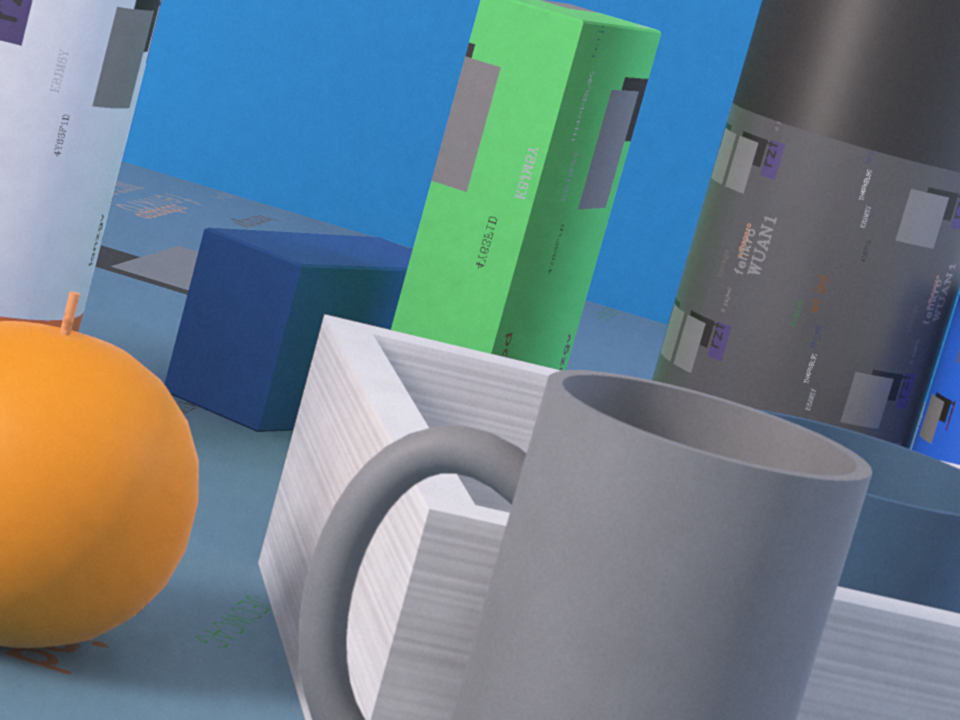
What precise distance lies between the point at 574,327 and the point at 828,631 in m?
0.382

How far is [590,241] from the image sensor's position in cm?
96.4

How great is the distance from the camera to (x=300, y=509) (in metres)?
0.741

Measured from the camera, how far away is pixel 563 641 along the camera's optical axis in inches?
20.64

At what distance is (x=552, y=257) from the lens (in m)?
0.931

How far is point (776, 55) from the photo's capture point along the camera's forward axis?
86.8 centimetres

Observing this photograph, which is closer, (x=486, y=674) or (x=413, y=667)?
(x=486, y=674)

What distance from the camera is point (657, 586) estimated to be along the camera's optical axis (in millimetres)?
517

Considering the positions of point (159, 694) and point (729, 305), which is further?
point (729, 305)

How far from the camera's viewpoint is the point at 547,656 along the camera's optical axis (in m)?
0.526

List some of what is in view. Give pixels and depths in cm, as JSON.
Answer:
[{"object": "box", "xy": [526, 179], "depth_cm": 89.5}]

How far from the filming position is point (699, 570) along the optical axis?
20.31 inches

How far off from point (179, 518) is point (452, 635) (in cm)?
8.7

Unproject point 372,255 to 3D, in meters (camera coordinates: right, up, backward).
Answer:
(-0.039, 0.038, -1.002)

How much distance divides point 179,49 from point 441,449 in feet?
3.172

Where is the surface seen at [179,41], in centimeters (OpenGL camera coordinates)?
(-16.2, 17.2, -148.5)

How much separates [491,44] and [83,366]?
11.58 inches

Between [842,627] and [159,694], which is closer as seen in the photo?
[842,627]
